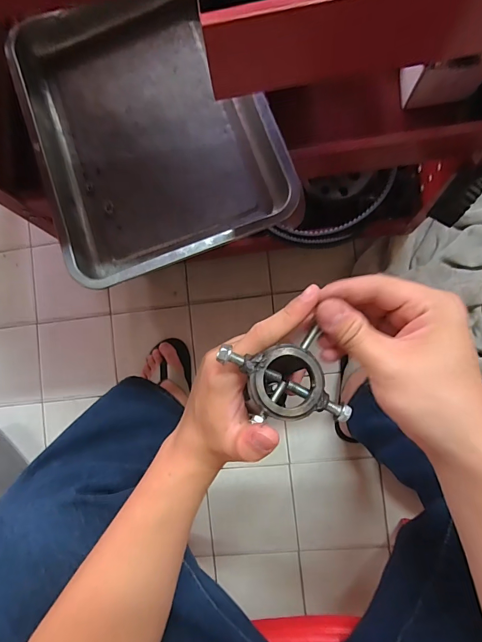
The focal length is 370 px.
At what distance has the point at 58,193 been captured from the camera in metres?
0.477

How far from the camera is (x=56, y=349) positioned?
913 mm

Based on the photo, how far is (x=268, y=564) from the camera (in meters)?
0.806

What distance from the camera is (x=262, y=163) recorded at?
49.6cm

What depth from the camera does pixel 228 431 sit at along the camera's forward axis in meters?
0.261

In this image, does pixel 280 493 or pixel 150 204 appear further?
pixel 280 493

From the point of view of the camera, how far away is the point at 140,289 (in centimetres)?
91.2

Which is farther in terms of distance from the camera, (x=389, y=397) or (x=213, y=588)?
(x=213, y=588)

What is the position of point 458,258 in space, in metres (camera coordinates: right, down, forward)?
(0.453, -0.126, 0.826)

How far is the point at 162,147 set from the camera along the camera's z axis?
517 millimetres

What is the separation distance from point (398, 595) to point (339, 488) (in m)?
0.430

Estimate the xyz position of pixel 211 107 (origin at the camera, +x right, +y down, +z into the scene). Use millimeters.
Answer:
(-41, -278, 525)

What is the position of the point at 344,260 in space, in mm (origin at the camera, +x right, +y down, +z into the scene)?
(231, -132, 875)

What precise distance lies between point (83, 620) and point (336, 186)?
0.782 m

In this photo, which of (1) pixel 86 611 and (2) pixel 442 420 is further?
(1) pixel 86 611

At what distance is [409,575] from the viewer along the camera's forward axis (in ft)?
1.273

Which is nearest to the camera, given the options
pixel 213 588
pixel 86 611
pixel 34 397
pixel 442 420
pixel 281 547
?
pixel 442 420

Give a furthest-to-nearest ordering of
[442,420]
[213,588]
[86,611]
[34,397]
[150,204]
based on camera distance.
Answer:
1. [34,397]
2. [150,204]
3. [213,588]
4. [86,611]
5. [442,420]

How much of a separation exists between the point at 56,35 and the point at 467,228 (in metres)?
0.791

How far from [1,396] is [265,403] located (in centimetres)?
92.4

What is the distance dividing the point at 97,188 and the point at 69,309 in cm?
49.5

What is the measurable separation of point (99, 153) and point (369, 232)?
511 mm

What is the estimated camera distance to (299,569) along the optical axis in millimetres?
796
